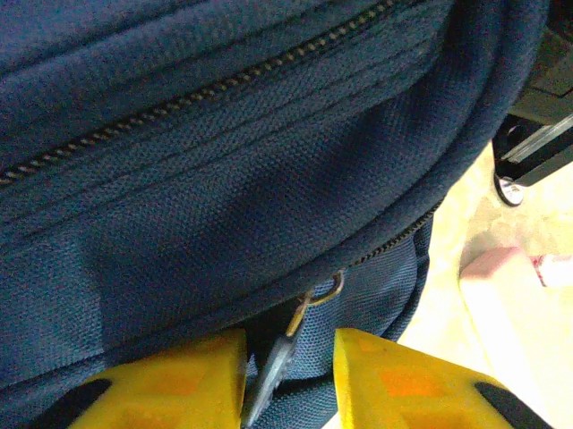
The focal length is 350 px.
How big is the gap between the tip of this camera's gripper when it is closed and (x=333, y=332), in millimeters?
12

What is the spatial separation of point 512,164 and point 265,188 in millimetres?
81

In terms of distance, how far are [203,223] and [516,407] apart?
0.206ft

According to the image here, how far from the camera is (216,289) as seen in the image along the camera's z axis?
7.2 cm

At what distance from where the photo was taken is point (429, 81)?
0.064 m

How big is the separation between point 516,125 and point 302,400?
98 millimetres

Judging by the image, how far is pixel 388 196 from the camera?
6.7 centimetres

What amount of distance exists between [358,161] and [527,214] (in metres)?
0.388

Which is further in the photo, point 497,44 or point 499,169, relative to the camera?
point 499,169

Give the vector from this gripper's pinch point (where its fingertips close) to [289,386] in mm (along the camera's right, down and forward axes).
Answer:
(0, 18, 2)

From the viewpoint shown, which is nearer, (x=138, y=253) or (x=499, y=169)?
(x=138, y=253)

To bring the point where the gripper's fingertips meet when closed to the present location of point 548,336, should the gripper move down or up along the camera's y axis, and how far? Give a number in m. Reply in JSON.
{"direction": "down", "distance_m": 0.071}

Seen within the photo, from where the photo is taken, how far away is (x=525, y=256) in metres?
0.296

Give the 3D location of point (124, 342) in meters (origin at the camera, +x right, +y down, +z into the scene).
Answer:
(-0.035, 0.027, 0.075)

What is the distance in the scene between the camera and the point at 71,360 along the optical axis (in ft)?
0.248

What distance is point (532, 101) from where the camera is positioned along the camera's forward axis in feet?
0.250

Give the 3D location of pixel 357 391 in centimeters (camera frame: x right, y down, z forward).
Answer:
(1.3, 3.3, 6.6)

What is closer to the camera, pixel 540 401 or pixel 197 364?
pixel 197 364

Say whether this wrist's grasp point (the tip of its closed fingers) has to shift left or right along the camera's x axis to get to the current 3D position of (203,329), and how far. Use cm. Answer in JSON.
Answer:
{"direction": "left", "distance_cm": 1.8}

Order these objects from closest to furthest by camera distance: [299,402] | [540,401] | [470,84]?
[470,84], [299,402], [540,401]

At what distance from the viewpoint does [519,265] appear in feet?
0.947

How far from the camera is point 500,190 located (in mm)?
348

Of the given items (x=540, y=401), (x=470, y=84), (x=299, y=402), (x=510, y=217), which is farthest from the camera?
(x=510, y=217)

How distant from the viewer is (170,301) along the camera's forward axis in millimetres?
73

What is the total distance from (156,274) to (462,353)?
282mm

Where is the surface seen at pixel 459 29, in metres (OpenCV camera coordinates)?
(0.032, -0.034, 0.064)
